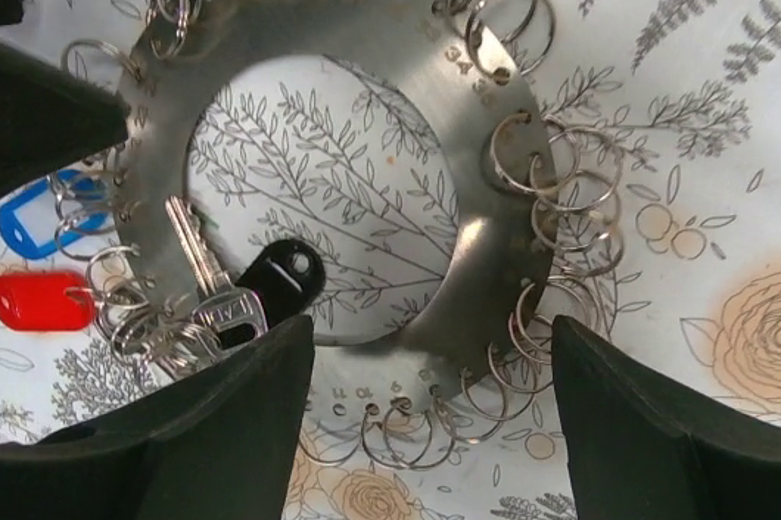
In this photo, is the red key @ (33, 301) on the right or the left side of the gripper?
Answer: left
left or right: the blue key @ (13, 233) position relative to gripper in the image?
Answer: left
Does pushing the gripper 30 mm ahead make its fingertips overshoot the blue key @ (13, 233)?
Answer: no
